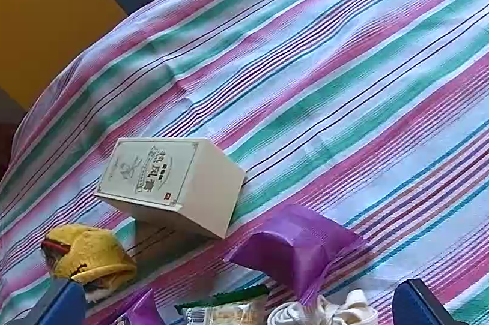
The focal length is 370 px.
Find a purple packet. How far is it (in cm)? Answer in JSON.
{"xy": [295, 246], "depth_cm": 17.3}
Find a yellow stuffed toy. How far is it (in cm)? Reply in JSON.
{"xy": [89, 255], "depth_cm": 25.8}
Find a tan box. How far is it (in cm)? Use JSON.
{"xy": [169, 181], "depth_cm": 22.5}
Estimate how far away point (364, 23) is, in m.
0.27
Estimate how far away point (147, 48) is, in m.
0.36
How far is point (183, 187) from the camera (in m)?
0.22
